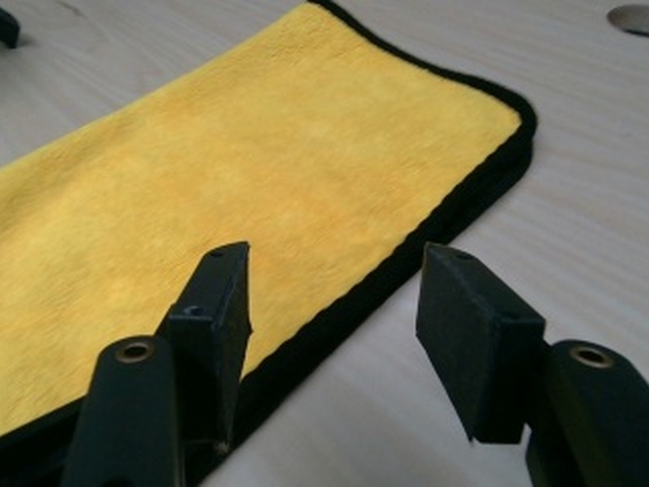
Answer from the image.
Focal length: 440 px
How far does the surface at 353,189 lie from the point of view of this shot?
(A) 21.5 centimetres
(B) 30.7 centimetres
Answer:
A
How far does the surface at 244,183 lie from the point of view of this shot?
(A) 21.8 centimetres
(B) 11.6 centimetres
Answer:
A
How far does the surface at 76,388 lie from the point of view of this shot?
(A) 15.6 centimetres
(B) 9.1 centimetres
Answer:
A
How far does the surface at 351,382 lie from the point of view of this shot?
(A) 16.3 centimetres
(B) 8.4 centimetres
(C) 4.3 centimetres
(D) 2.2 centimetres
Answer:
A
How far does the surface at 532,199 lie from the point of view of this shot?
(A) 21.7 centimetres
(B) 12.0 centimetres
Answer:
A
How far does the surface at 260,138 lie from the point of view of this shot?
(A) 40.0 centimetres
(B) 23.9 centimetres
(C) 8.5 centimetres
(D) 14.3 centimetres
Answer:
B
